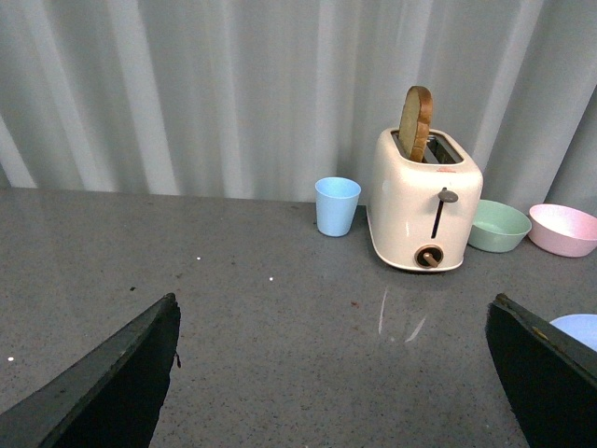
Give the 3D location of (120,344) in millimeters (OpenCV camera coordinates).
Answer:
(-37, 24, 76)

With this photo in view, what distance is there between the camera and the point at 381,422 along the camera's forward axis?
36.0cm

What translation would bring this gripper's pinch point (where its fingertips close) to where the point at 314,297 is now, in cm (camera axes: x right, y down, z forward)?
(1.4, 7.2, 41.5)

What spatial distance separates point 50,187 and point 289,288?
0.61m

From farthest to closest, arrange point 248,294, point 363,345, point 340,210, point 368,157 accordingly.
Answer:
point 368,157 → point 340,210 → point 248,294 → point 363,345

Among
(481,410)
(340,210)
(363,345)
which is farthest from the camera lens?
(340,210)

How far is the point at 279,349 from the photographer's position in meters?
0.44

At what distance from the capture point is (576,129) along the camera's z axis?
2.172ft

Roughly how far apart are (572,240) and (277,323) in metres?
0.51

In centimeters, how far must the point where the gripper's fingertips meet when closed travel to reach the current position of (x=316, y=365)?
34.2

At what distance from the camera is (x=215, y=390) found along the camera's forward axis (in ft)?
1.27

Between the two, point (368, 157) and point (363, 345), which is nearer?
point (363, 345)

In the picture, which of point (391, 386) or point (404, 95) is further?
point (404, 95)

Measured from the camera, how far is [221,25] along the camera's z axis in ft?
1.94

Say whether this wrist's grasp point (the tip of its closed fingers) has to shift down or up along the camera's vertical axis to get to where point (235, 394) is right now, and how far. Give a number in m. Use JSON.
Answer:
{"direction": "down", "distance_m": 0.149}

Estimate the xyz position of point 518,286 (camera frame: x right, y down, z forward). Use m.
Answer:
(0.329, 0.084, 0.552)

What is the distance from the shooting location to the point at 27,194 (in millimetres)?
773

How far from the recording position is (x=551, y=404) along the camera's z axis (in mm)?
78

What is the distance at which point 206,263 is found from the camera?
0.58 meters

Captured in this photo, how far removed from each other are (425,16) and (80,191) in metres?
0.74

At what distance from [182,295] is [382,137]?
411 mm

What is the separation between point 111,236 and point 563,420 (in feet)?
2.21

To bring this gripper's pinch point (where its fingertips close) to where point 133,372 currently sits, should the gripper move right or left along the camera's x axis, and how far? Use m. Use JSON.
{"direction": "left", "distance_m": 0.042}

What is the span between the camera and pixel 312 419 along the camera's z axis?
361 mm

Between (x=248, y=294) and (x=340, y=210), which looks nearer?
(x=248, y=294)

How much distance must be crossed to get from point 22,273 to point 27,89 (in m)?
0.37

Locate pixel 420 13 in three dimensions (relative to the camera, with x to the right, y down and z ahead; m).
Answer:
(0.190, -0.336, 0.574)
